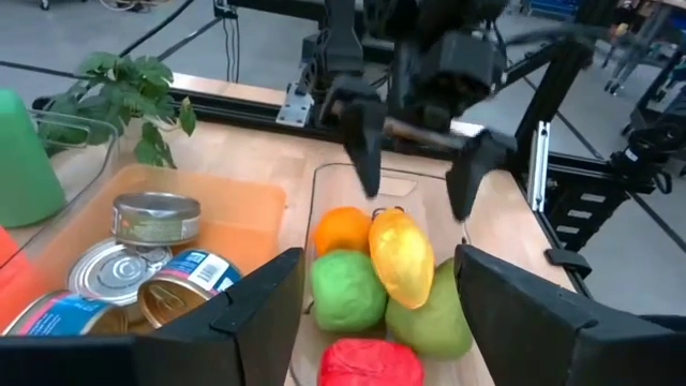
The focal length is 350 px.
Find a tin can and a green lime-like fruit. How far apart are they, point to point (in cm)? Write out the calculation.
Tin can: at (198, 273), depth ≈ 27.8 cm
Green lime-like fruit: at (348, 291), depth ≈ 30.0 cm
Difference across the image ≈ 12.2 cm
Depth difference = 30.0 - 27.8 = 2.2 cm
Total distance = sqrt(difference across the image^2 + depth difference^2) = sqrt(12.2^2 + 2.2^2) = 12.4 cm
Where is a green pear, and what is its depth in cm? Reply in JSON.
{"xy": [430, 327], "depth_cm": 28.4}
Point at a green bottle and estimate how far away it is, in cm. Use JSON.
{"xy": [32, 192], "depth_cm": 36.5}
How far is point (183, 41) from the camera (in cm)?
309.0
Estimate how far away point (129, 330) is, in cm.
30.5
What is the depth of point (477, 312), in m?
0.090
